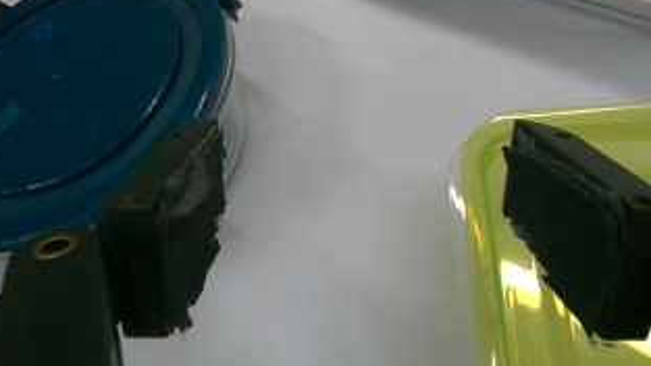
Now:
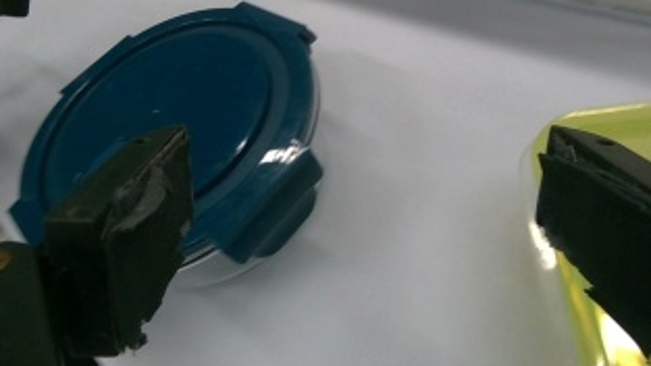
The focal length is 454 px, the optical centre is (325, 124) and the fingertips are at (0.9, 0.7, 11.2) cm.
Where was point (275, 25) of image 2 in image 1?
out of view
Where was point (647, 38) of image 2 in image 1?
[600, 33]
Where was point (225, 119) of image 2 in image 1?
[131, 87]
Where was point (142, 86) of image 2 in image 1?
[46, 46]
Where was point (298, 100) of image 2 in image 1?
[207, 71]
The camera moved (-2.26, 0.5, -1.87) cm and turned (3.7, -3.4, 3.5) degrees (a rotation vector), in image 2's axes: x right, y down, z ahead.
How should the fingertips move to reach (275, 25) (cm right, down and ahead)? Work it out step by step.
Same point in image 1: out of view, so can't triangulate
Estimated depth ≈ 22.2 cm
Right of the camera = (x − centre x) × depth ÷ focal length = (275 − 325) × 22.2 ÷ 454 = -2.4 cm
Down from the camera = (y − centre y) × depth ÷ focal length = (25 − 124) × 22.2 ÷ 454 = -4.8 cm
From the fingertips = (right, down, depth) − fingertips = (-2.4, -4.8, 22.2) − (0.9, 0.7, 11.2) = (-3.3, -5.5, 11.0) cm
Would the fingertips close on that exact spot? no
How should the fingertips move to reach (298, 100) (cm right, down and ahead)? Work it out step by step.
Same point in image 1: (207, 71)
Lens distortion: small
With the camera's turn undone = (207, 71) rotated by (-3.7, 3.4, -3.5) degrees = (234, 107)
Parallax in x = 234 − 298 = -64 px
Pixels from centre = 234 − 325 = -91 px
Depth = (focal length × move right − pixels from centre × move ahead) ÷ parallax = (454 × (-2.26) − (-91) × (-1.87)) ÷ (-64) = (-1026.04 − 170.17) ÷ (-64) = -1196.21 ÷ (-64) = 18.7 cm
Right of the camera = (x − centre x) × depth ÷ focal length = (298 − 325) × 18.7 ÷ 454 = -1.1 cm
Down from the camera = (y − centre y) × depth ÷ focal length = (100 − 124) × 18.7 ÷ 454 = -1.0 cm
From the fingertips = (right, down, depth) − fingertips = (-1.1, -1.0, 18.7) − (0.9, 0.7, 11.2) = (-2.0, -1.7, 7.5) cm
Would the fingertips close on that exact spot? no
